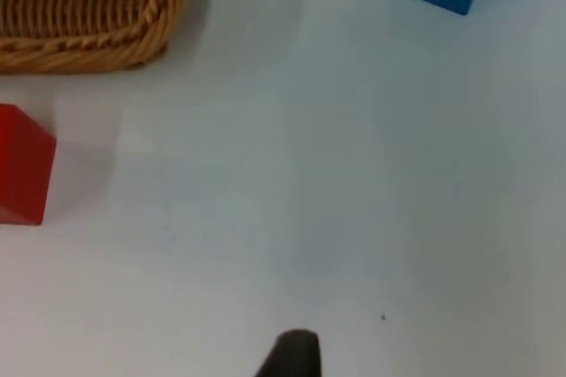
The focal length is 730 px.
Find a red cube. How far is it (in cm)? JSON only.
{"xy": [10, 149], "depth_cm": 33.6}
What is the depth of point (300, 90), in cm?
39.3
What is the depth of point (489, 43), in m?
0.40
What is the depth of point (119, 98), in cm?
39.3
